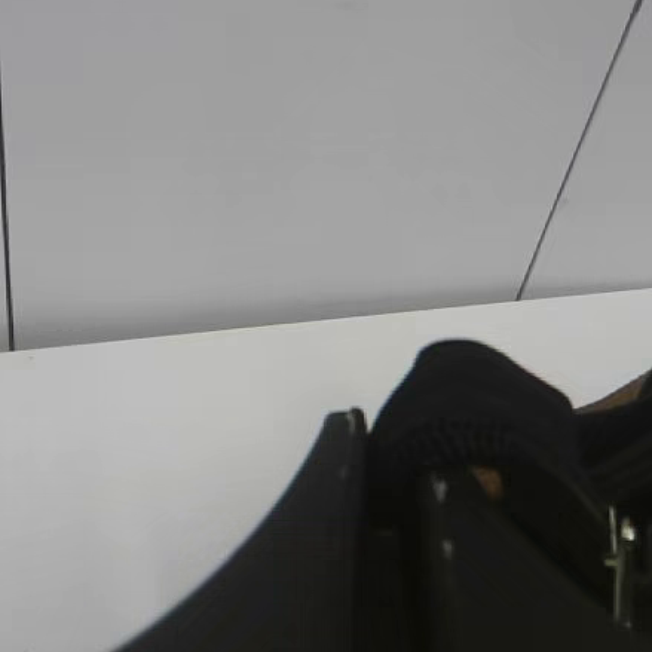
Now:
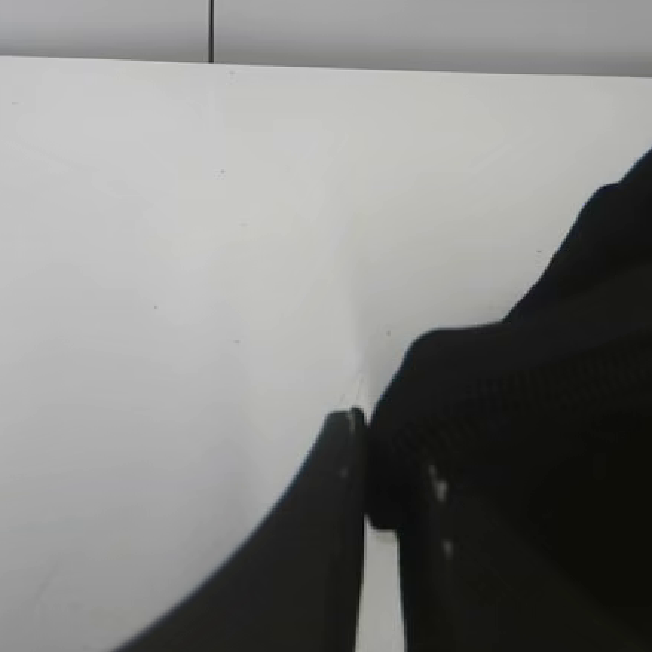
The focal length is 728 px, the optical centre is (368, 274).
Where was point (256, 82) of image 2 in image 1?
[57, 364]
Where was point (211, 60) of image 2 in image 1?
[12, 347]
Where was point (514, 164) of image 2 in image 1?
[308, 406]
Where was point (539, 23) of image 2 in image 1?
[320, 278]
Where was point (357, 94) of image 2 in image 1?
[158, 361]
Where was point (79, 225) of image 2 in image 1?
out of view
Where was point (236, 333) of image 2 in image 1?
[29, 632]
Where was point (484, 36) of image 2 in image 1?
[274, 293]
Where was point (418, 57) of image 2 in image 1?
[217, 317]
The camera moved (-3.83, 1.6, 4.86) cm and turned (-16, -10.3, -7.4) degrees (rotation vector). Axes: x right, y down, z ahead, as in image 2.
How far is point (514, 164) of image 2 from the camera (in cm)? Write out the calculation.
Match in image 1: (308, 406)
Lens distortion: small
Corrected for the turn = (308, 406) rotated by (16, 10.3, 7.4) degrees = (436, 201)
Shift in x = 436 - 514 = -78 px
Pixels from centre = 436 - 368 = 68 px
Depth = (focal length * move right - pixels from centre * move ahead) / shift = (728 * (-3.83) - 68 * 4.86) / (-78) = (-2788.24 - 330.48) / (-78) = -3118.72 / (-78) = 40.0 cm
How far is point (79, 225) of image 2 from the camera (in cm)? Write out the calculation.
Match in image 1: out of view, so can't triangulate
Depth by eye ~ 32.8 cm
